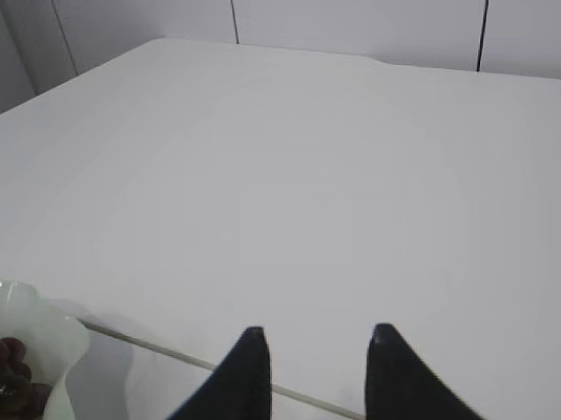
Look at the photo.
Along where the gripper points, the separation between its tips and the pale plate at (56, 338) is 16.3 cm.
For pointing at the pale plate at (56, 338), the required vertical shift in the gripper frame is down.
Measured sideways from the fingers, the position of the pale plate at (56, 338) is 15.3 cm left.
